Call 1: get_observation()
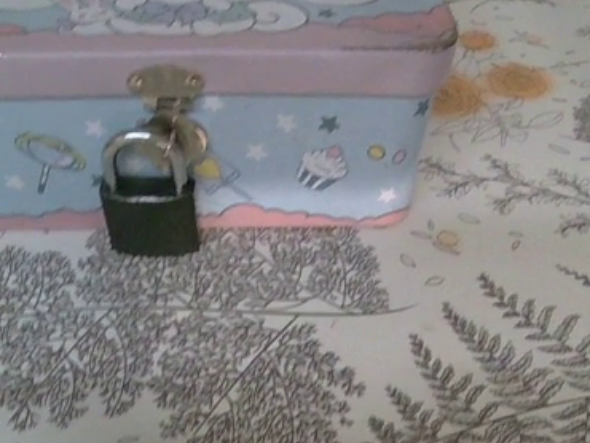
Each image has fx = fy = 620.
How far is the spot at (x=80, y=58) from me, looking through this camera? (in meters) Around 0.178 meters.
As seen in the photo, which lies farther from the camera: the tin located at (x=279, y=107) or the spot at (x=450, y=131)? The spot at (x=450, y=131).
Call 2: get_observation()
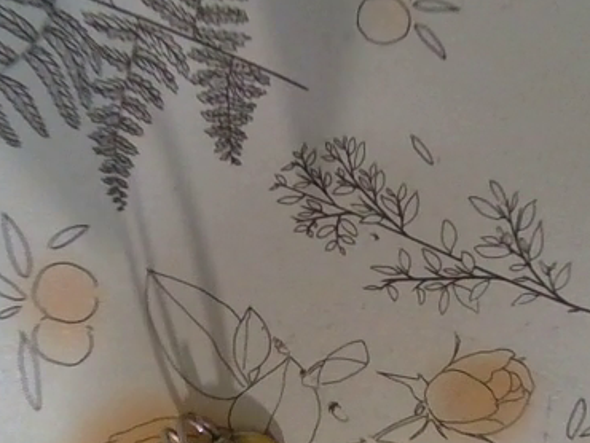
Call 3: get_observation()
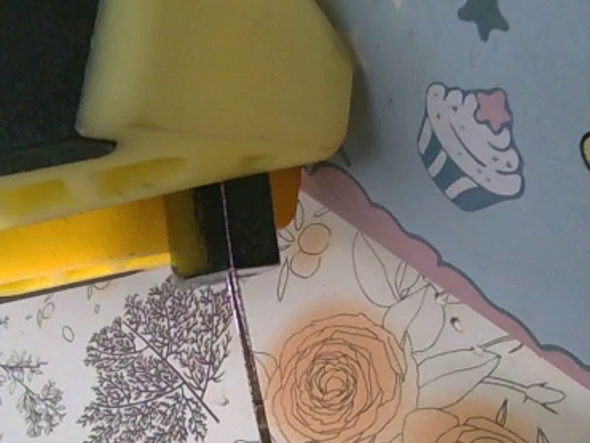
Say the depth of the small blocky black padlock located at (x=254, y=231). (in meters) Around 0.085 meters.
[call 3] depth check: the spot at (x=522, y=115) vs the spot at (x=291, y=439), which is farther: The spot at (x=291, y=439).
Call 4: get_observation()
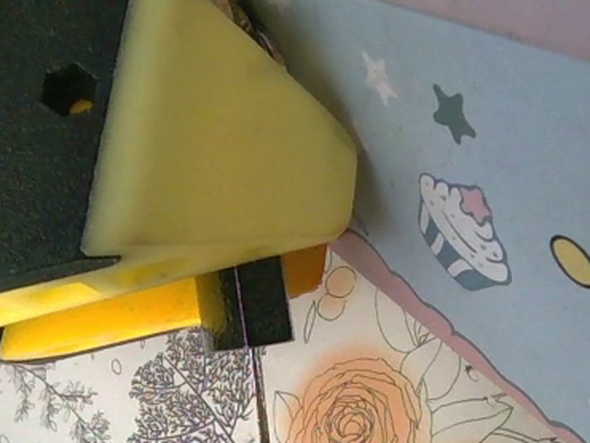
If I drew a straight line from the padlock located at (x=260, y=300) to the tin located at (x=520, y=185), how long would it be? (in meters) Around 0.040 meters.
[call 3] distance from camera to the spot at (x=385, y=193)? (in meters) Around 0.094 meters.
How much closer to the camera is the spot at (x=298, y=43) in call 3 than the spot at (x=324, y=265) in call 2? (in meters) 0.029 meters.
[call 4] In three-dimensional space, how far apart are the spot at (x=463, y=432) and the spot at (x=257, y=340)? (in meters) Around 0.077 meters.
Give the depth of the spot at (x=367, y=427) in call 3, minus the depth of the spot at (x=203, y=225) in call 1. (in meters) -0.082 meters.
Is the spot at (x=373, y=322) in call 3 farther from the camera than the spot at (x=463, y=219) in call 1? Nope.
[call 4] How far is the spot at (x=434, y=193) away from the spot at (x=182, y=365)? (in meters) Around 0.147 meters.
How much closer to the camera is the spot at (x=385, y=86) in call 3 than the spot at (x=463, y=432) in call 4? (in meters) 0.061 meters.
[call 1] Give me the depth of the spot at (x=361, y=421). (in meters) Around 0.179 meters.
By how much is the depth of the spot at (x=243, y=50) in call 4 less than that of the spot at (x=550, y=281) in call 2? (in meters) 0.035 meters.
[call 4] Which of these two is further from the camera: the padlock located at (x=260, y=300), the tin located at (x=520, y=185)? The padlock.
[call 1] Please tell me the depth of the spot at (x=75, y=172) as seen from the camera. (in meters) Around 0.209 meters.
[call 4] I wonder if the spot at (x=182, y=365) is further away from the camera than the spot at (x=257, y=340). Yep.
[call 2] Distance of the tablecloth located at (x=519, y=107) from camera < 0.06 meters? Nope.
